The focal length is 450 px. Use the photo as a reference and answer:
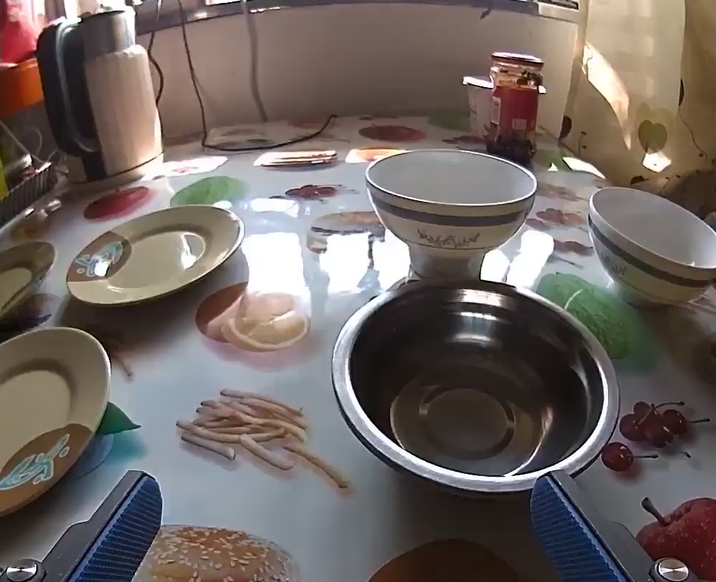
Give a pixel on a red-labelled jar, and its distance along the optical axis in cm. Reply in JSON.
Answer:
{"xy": [515, 103], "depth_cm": 47.4}

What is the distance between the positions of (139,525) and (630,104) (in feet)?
2.357

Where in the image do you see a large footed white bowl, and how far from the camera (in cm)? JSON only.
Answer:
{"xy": [450, 212], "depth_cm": 23.7}

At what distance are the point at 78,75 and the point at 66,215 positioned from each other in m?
0.175

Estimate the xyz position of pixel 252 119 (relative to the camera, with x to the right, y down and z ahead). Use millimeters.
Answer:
(-183, -308, 737)

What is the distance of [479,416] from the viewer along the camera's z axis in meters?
0.207

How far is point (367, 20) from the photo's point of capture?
645 millimetres

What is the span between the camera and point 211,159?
548 mm

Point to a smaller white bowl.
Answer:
(656, 248)

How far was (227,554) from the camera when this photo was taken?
0.151 metres

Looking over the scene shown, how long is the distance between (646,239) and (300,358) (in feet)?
0.892

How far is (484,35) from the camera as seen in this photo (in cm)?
64.6

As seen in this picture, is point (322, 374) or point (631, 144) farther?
point (631, 144)

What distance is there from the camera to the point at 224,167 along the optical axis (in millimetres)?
517

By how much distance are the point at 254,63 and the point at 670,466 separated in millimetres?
776

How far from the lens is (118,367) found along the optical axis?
24.2cm

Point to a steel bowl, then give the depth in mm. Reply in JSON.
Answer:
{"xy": [475, 382], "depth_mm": 221}

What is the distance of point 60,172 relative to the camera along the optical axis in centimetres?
60.8

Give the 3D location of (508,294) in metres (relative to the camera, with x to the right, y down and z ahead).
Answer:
(0.080, 0.000, 0.229)

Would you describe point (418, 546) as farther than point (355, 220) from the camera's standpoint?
No

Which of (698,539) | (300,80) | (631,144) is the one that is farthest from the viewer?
(300,80)
